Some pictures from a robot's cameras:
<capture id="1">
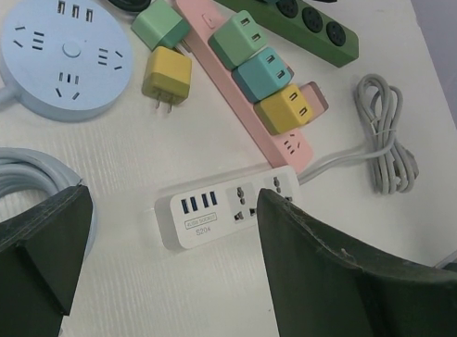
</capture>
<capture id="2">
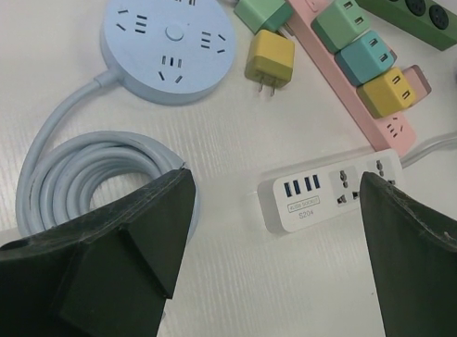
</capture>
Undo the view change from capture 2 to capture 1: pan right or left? left
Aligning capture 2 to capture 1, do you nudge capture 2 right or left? left
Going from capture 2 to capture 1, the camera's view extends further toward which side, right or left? right
